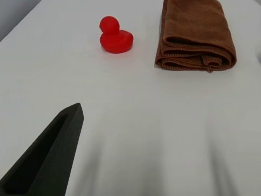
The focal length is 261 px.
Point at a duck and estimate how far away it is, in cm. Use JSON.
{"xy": [116, 36], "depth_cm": 35.7}
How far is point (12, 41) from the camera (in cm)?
40.5
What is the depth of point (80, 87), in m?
0.308
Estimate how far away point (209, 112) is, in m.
0.269
